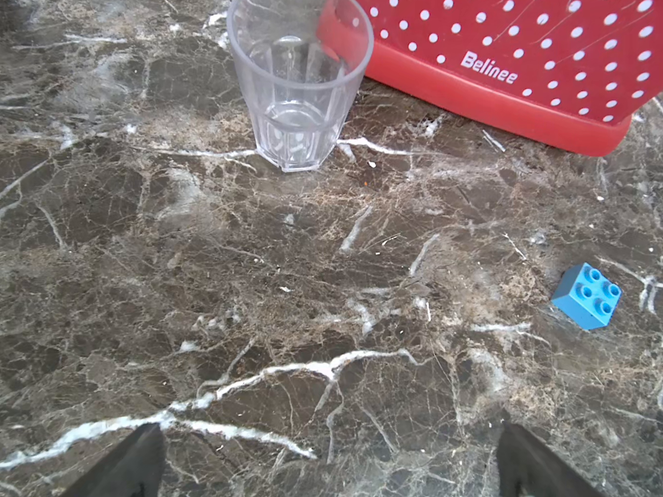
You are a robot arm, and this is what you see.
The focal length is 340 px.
Input: After going 0.2 m forward, am I still short of the blue brick at 586,297?
Output: No
